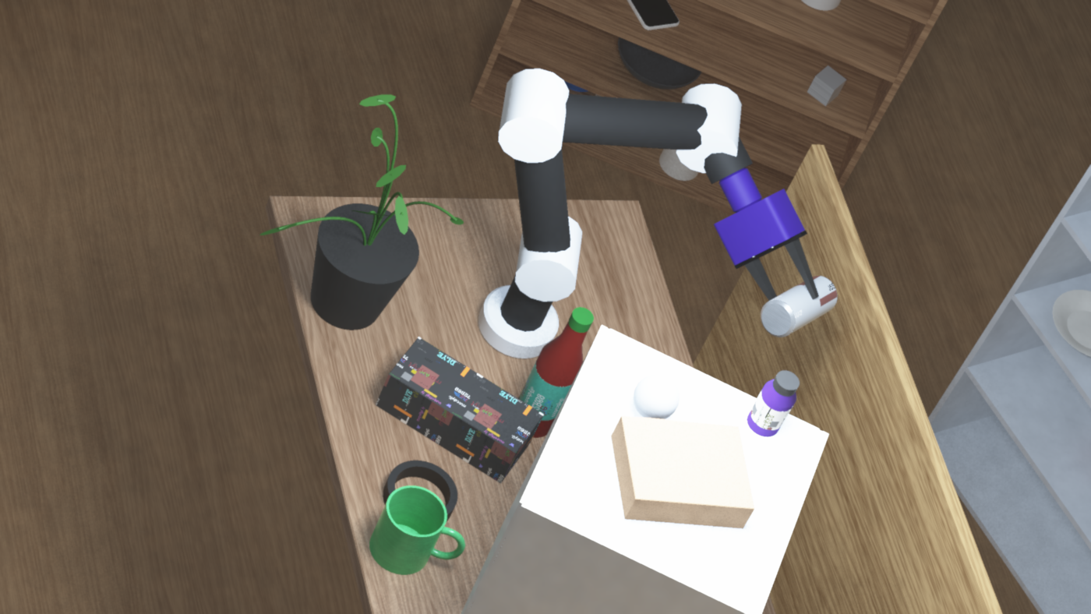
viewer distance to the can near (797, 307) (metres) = 4.3
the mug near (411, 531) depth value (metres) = 4.2
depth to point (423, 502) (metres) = 4.2
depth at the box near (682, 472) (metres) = 3.8
